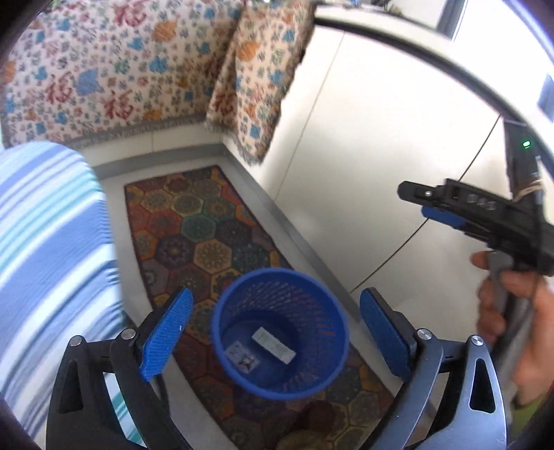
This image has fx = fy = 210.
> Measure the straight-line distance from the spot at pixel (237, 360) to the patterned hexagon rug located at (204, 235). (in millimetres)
It comes to 433 millimetres.
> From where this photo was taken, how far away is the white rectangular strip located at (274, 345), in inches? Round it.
Close to 19 inches.
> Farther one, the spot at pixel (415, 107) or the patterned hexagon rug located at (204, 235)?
Looks like the patterned hexagon rug located at (204, 235).
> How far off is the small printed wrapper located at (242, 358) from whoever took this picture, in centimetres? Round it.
Maybe 45 centimetres.
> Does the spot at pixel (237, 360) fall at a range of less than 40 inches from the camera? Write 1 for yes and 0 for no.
1
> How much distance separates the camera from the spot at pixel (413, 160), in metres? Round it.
Around 0.37 metres.
